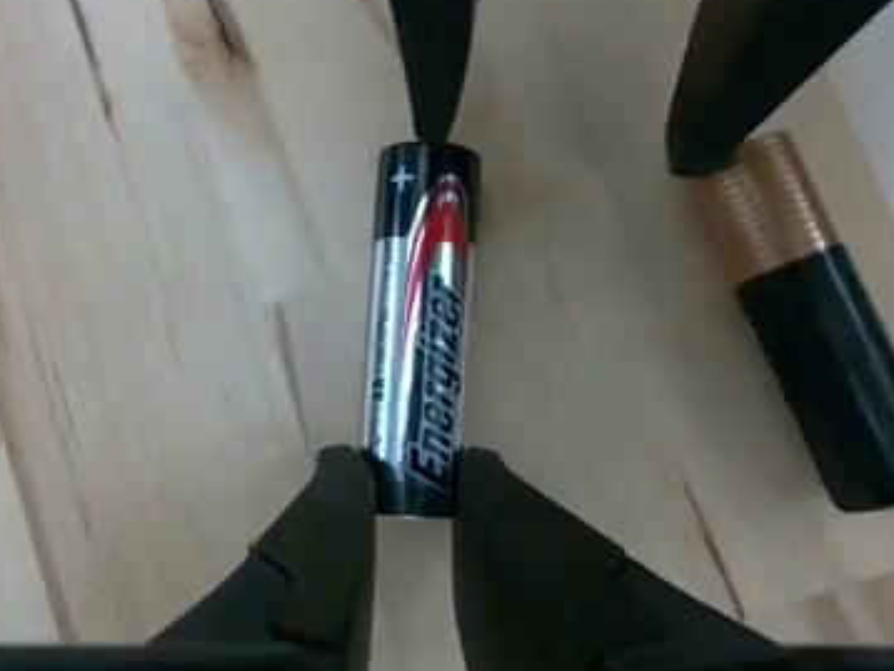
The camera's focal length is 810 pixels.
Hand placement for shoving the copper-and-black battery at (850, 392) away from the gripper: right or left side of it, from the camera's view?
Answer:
left
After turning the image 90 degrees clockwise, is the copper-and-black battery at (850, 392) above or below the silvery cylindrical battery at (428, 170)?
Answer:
below
